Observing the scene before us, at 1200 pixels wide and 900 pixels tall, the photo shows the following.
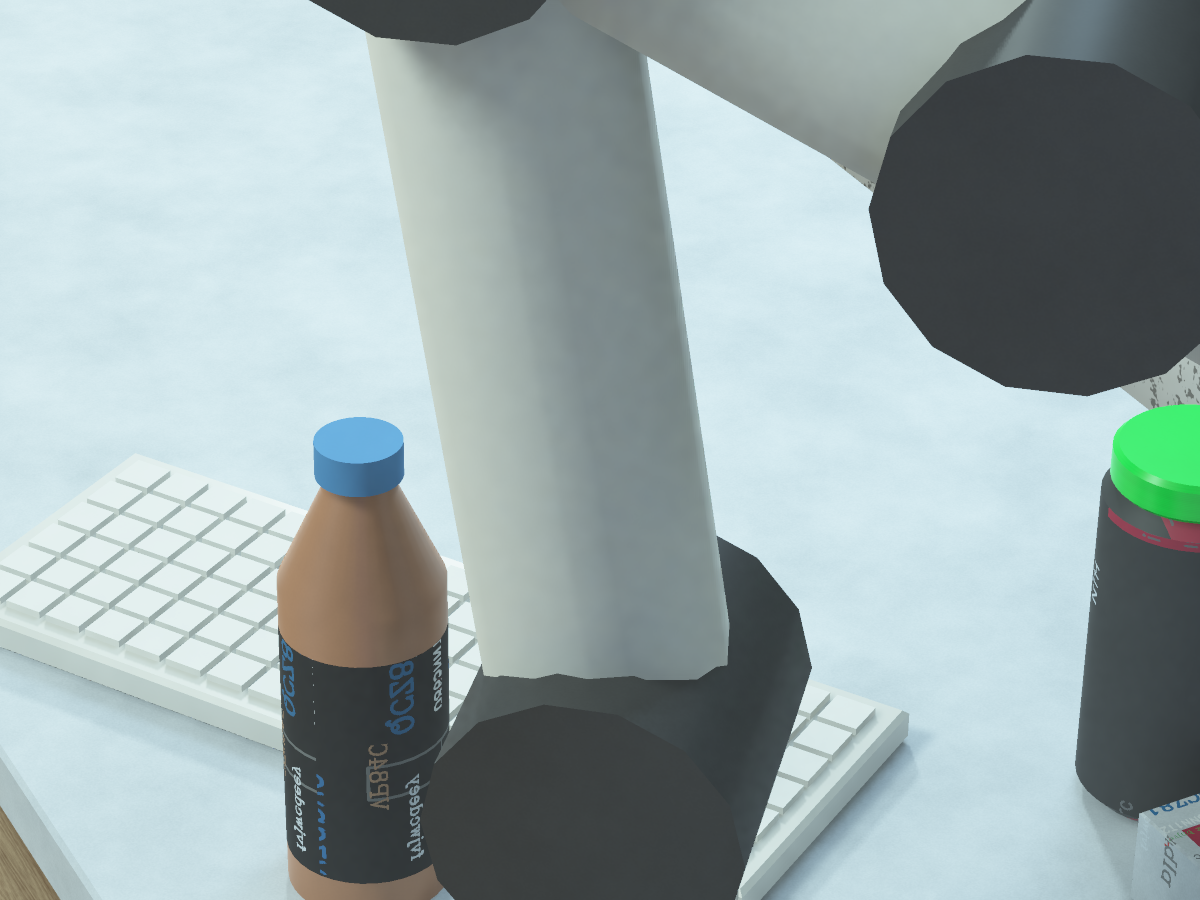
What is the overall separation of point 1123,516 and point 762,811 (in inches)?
9.59

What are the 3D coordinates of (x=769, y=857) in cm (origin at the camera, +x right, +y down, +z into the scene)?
(6.0, 14.3, 130.7)

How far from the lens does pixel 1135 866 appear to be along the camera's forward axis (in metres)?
1.30

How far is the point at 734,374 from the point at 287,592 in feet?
1.39

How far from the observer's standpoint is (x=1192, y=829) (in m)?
1.28

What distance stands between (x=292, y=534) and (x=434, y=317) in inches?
17.66

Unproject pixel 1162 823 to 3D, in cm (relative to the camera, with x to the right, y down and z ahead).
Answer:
(19.5, 12.9, 128.6)

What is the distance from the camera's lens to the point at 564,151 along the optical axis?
1003 mm

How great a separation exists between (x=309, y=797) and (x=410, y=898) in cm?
5.4

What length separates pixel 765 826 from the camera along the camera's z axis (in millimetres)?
1317

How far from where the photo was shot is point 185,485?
151.0cm

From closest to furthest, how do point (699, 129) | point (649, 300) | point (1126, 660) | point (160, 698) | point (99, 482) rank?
point (649, 300) < point (1126, 660) < point (160, 698) < point (99, 482) < point (699, 129)

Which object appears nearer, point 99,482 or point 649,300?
point 649,300

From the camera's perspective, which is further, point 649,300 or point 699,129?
point 699,129

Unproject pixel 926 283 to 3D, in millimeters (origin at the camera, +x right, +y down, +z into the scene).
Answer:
(85, -43, 970)

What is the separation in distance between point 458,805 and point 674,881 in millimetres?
67

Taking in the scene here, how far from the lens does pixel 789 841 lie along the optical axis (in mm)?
1317

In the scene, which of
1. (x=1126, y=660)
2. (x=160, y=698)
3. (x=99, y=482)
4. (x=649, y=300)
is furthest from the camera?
(x=99, y=482)

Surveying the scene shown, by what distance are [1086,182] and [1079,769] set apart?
458 millimetres

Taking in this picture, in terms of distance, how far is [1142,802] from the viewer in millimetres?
1338

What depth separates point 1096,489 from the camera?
1.55m

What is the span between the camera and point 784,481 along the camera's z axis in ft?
5.08
